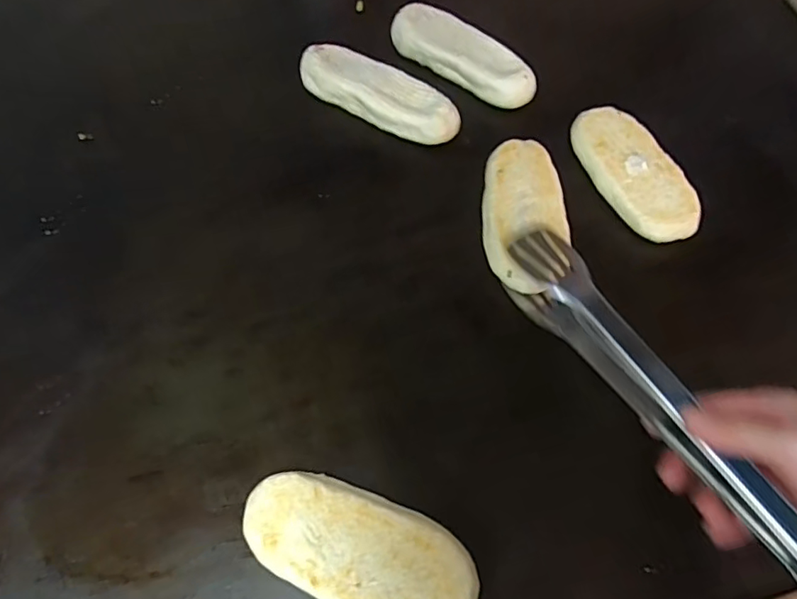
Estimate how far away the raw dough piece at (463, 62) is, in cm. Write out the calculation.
Edge pixels: (394, 16), (534, 95)
Real span ≈ 15.8 cm
Apparent span = √((534 - 394)² + (95 - 16)²) = 161 px
Focal length ≈ 540 px
Depth = focal length · real span / apparent span = 540 · 15.8 / 161 = 53.0 cm
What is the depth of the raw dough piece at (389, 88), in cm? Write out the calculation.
Edge pixels: (301, 55), (458, 132)
Real span ≈ 16.3 cm
Apparent span = √((458 - 301)² + (132 - 55)²) = 175 px
Depth = focal length · real span / apparent span = 540 · 16.3 / 175 = 50.3 cm
